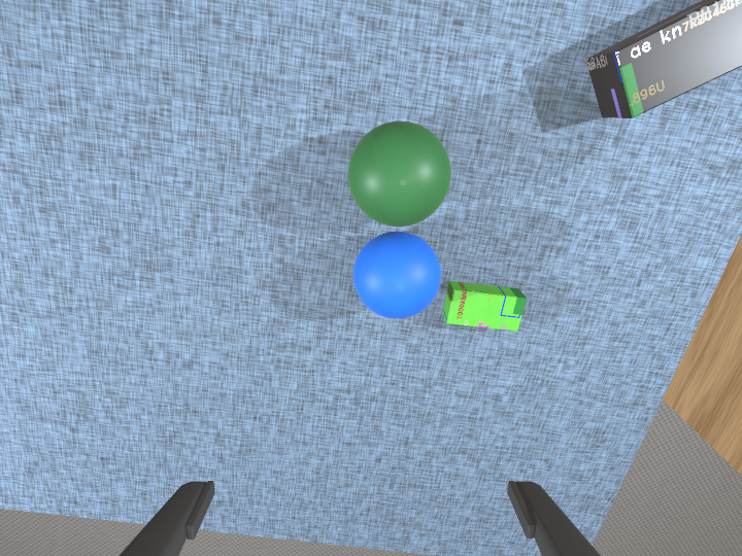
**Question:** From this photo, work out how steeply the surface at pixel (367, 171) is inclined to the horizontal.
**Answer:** 40 degrees

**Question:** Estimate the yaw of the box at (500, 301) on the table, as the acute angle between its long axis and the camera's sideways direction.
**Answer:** 7 degrees

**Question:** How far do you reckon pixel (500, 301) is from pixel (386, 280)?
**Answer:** 94 mm

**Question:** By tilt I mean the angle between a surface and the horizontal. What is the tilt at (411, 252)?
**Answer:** 52 degrees

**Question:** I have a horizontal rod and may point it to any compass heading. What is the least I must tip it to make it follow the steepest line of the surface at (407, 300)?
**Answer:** 16 degrees

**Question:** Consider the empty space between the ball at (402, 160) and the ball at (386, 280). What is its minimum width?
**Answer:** 5 mm

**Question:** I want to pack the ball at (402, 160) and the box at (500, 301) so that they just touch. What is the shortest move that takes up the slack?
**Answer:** 60 mm

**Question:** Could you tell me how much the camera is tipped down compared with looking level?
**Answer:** 69 degrees

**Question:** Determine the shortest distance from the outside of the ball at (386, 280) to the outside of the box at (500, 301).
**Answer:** 16 mm

